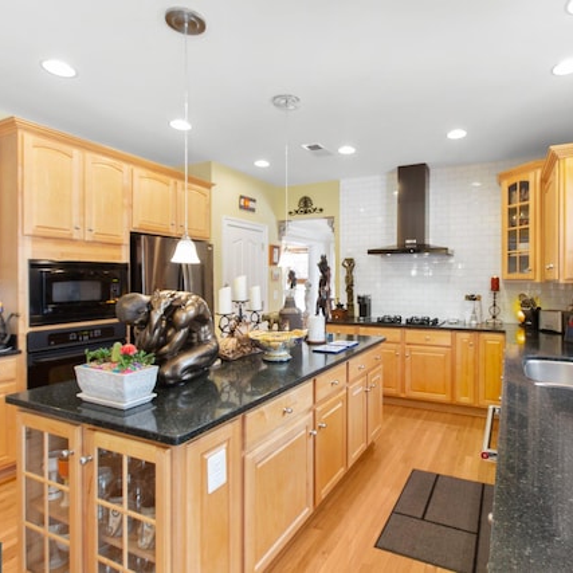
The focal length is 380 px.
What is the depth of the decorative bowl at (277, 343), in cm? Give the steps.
Edge pixels: (248, 336), (306, 335)
Real size: about 32.8 cm
Size in the image = sqrt((306 - 248)^2 + (336 - 335)^2) = 58 px
Depth = focal length * real size / size in the image = 380 * 32.8 / 58 = 214.9 cm
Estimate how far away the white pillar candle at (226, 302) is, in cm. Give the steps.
Edge pixels: (225, 286), (225, 315)
Real size: about 16.7 cm
Size in the image = 315 - 286 = 29 px
Depth = focal length * real size / size in the image = 380 * 16.7 / 29 = 218.8 cm
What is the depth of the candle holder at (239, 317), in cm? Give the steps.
Edge pixels: (217, 320), (261, 320)
Real size: about 27.8 cm
Size in the image = 261 - 217 = 44 px
Depth = focal length * real size / size in the image = 380 * 27.8 / 44 = 240.1 cm
